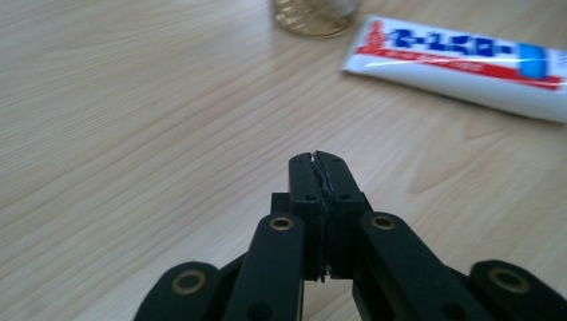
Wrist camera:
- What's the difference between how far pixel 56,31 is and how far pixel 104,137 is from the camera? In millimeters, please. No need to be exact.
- ~43 mm.
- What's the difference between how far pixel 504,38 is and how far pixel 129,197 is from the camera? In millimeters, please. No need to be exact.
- ~63 mm.
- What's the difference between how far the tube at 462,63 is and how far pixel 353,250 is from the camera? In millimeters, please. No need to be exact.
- ~97 mm.
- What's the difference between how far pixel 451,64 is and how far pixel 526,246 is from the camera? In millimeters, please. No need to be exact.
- ~25 mm.
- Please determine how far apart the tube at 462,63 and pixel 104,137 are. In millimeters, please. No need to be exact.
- ~223 mm.
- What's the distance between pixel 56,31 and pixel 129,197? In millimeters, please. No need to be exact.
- ~161 mm.
